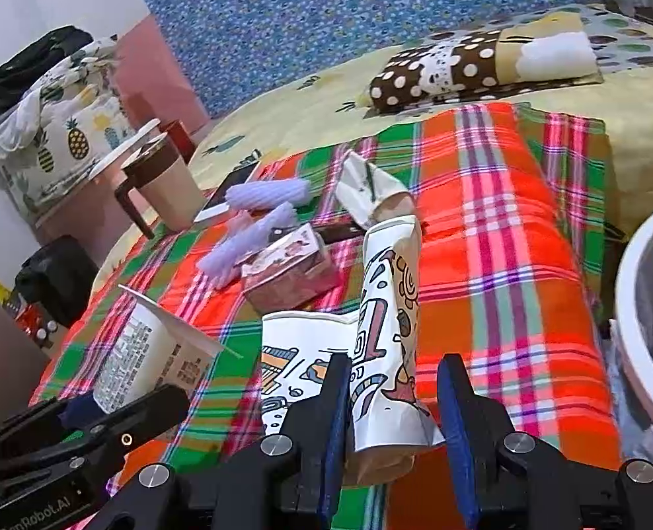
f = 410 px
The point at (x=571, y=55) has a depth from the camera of 57 cm.
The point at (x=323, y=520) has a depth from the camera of 7 cm.
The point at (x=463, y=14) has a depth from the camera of 117 cm.
